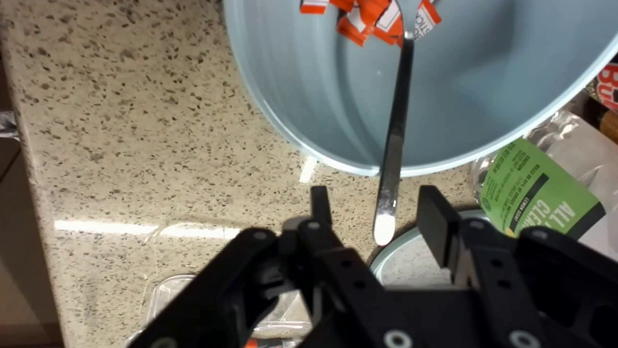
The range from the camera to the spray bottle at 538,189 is 257 millimetres.
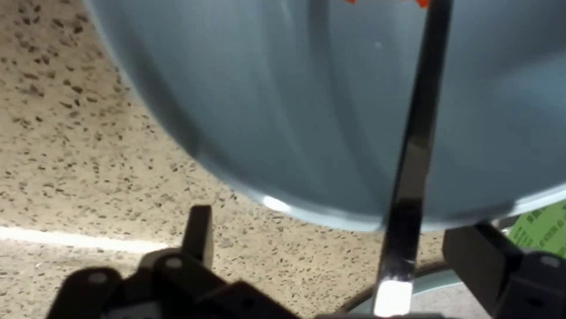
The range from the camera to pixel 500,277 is 131 millimetres.
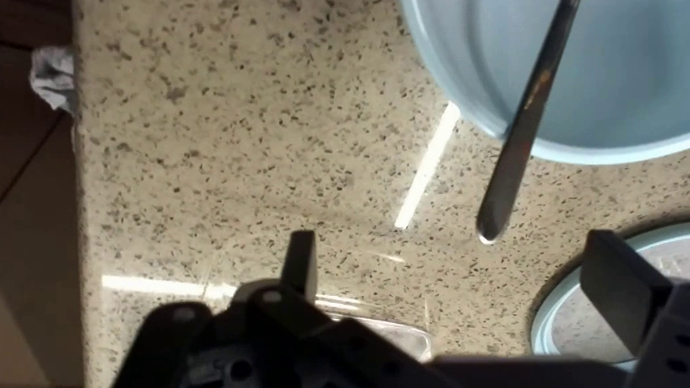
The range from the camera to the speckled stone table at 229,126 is 255 millimetres.
